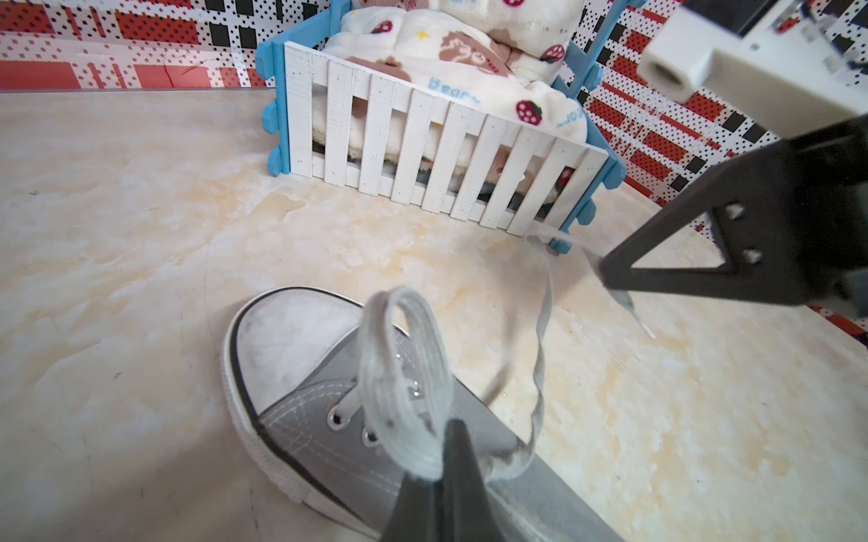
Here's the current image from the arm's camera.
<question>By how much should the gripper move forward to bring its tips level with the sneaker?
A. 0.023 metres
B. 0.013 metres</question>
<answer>A.</answer>
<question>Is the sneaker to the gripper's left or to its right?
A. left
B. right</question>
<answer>A.</answer>
